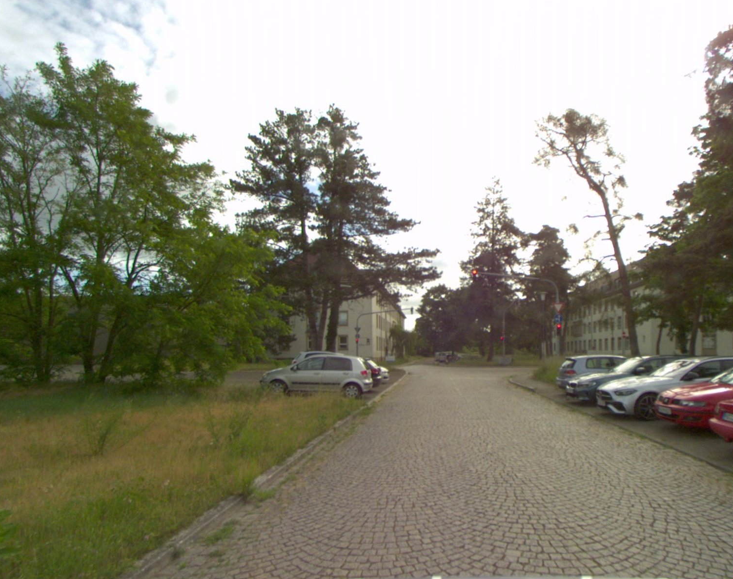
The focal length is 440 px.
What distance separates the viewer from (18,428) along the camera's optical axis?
32.2ft

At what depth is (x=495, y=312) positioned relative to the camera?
5831 centimetres

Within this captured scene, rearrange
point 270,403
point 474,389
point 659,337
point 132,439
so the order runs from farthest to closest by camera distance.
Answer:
point 659,337 → point 474,389 → point 270,403 → point 132,439

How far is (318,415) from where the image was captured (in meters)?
10.7

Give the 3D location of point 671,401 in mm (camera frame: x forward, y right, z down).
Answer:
(7800, 6132, 2164)

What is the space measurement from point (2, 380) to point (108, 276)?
17.2 feet

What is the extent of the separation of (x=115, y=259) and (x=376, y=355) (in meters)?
50.3

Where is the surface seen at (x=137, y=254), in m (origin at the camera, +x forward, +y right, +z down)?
(15.74, -6.95, -0.98)

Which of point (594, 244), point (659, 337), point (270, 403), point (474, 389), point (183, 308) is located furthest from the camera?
point (659, 337)

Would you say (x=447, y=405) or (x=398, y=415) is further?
(x=447, y=405)

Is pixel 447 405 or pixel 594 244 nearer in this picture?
pixel 447 405

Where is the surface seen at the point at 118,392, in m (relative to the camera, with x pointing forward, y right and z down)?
(13.49, -6.75, 2.98)

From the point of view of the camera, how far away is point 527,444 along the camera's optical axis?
733cm

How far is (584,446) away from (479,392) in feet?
33.3

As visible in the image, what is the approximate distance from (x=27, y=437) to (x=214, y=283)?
19.0 ft

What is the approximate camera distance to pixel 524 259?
59593mm

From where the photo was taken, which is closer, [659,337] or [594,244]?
[594,244]

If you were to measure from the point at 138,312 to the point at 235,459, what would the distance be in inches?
327

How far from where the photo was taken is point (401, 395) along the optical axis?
17153mm

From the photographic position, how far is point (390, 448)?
757 cm

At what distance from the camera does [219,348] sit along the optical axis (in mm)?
13829

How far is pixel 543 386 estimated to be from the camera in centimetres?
1891

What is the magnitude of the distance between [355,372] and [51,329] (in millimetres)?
10093
